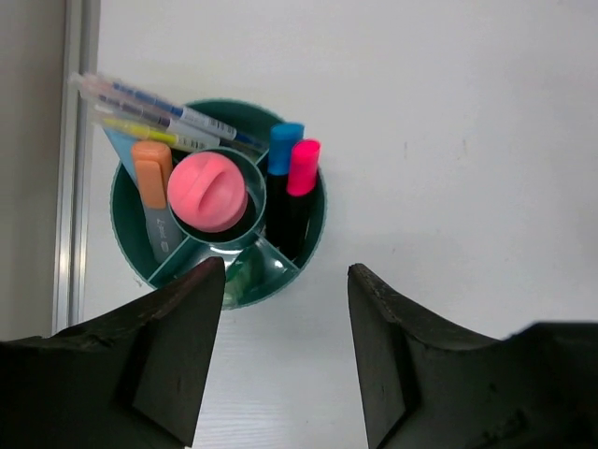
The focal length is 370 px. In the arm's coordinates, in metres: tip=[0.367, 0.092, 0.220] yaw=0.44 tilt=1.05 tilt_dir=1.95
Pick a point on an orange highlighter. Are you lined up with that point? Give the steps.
Orange highlighter: pixel (152, 156)
Where the gripper would land, going straight down: (274, 277)
Gap right in the picture ~ -0.075 m
Gap up in the picture ~ 0.068 m
Picture right, in the arm's axes = (cos(yaw), sin(yaw)) = (cos(0.44), sin(0.44)) = (0.905, 0.426)
Picture up, in the arm's axes = (-sin(yaw), cos(yaw)) = (-0.426, 0.905)
Move = gap right * picture right + gap up * picture up = -0.075 * (0.905, 0.426) + 0.068 * (-0.426, 0.905) = (-0.097, 0.030) m
Target = tip + move = (0.367, 0.092) + (-0.097, 0.030) = (0.270, 0.122) m
Distance to move = sqrt((-0.097)**2 + 0.030**2) = 0.102 m
Lined up (within 0.02 m)? 0.102 >= 0.02, so no
